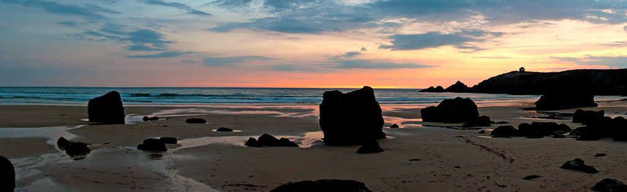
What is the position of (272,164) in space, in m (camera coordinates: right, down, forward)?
(-0.84, 1.34, 10.00)

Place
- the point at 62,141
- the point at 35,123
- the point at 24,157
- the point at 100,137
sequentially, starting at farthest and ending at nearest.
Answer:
the point at 35,123 > the point at 100,137 > the point at 62,141 > the point at 24,157

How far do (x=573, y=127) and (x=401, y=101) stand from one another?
34149 mm

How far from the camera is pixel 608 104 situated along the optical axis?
40.5 meters

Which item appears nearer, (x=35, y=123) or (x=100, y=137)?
(x=100, y=137)

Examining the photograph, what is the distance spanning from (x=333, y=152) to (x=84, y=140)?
699cm

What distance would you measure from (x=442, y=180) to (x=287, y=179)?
2.45m

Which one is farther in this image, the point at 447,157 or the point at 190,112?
the point at 190,112

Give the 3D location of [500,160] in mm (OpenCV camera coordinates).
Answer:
(3474, 1228, 10827)

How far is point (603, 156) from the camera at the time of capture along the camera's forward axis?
34.7ft

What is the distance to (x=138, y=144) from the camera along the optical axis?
41.7ft

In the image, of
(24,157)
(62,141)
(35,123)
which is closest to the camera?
(24,157)

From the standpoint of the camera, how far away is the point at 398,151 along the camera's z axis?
1221 centimetres

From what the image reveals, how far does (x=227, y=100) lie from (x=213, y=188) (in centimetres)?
4602

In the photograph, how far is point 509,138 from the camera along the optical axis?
14857 mm

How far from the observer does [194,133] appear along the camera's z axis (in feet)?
52.7

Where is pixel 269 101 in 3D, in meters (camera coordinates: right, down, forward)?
(-4.51, 0.55, 50.65)

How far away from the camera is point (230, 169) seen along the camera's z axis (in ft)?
31.1

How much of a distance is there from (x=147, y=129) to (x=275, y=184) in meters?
10.1

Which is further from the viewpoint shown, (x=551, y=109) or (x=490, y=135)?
(x=551, y=109)

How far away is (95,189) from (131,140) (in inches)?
270

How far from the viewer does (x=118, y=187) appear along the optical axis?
7.47m

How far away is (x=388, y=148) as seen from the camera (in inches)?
510
